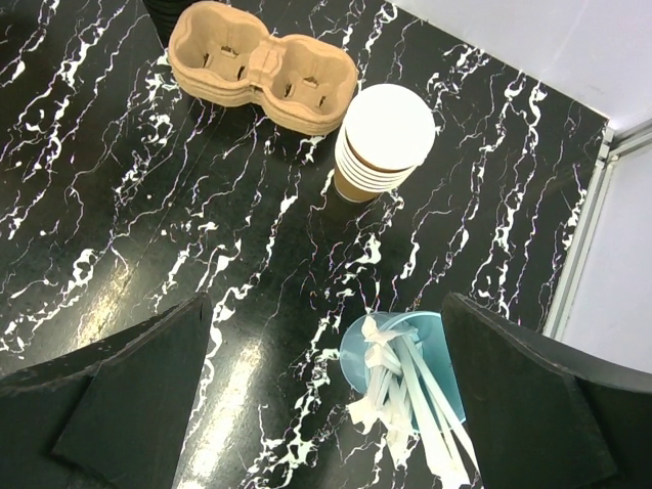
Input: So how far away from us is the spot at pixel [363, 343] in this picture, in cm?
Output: It's about 47.4 cm away.
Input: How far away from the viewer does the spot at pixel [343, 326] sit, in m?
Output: Its depth is about 0.500 m.
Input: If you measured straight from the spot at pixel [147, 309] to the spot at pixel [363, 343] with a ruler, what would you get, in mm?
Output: approx 259 mm
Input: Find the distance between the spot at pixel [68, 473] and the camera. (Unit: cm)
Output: Around 7.0 cm.
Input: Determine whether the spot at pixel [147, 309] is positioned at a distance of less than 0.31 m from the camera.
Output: No
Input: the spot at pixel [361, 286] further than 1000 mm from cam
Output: No
